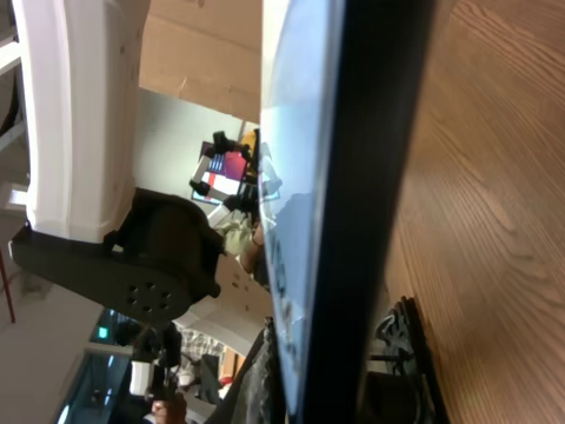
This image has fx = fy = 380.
larger camera distance point [254, 94] or point [12, 275]:
point [12, 275]
sensor-to-point [460, 303] distance (cm):
46
point [194, 114] distance from lens (cm):
375
point [68, 386] distance from viewpoint (cm):
400
range point [194, 114] to point [254, 94] (cm):
315
nearer item, point [18, 388] vs point [54, 97]:
point [54, 97]
